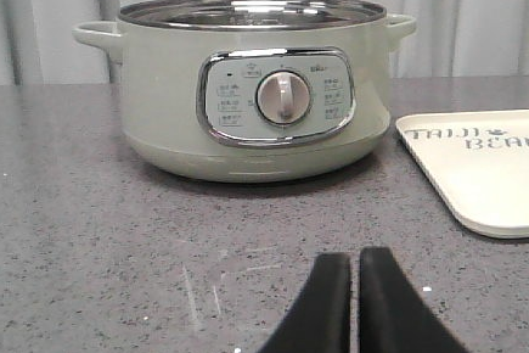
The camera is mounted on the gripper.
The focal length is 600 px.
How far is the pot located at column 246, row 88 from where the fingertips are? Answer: 33.5 cm away.
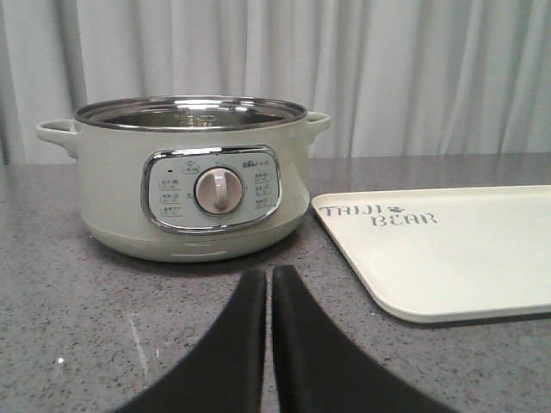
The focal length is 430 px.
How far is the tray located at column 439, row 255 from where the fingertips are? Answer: 34.6 cm away.
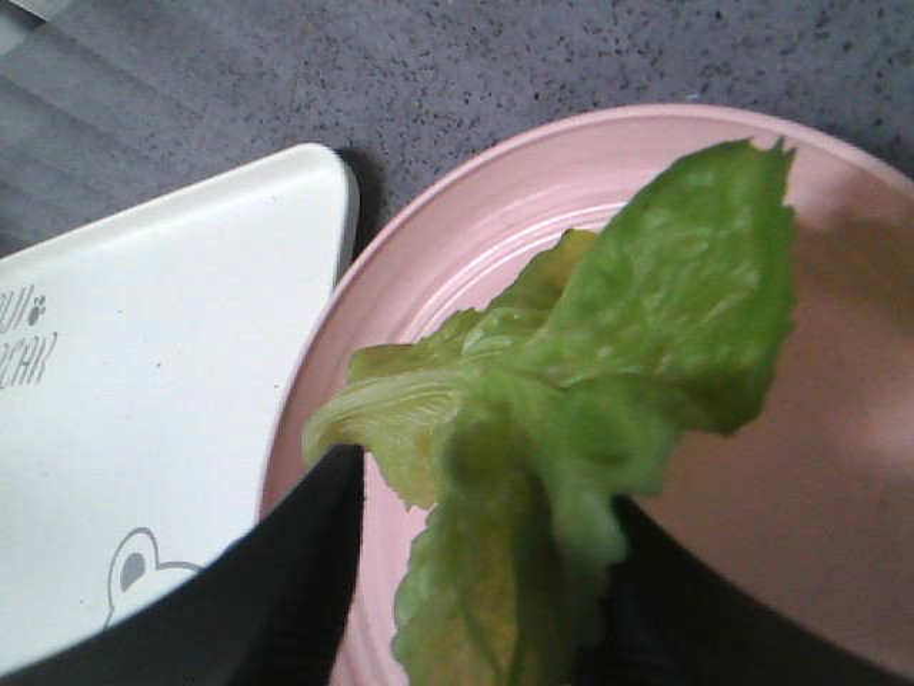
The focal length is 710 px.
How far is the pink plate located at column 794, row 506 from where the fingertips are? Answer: 7.8 cm away.
